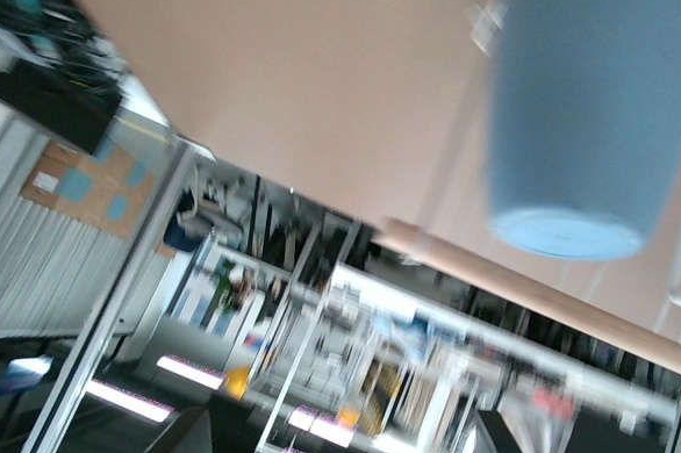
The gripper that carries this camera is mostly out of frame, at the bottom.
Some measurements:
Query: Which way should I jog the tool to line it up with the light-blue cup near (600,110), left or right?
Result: To grasp the light-blue cup near (600,110), the jaws have to slide right.
